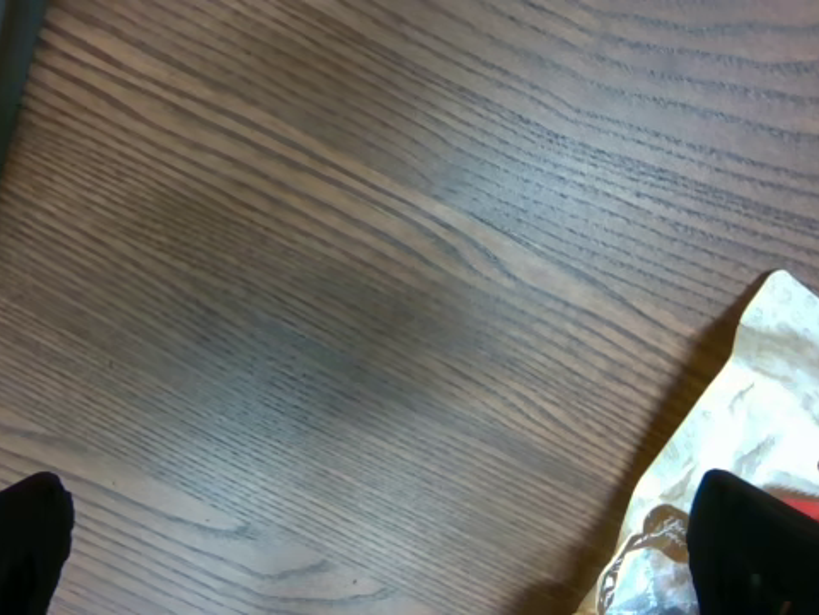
Prompt: How close are the fingertips to the beige bag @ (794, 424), distance-wise? A rough figure will do. Tell me briefly.
Response: Something like 178 mm.

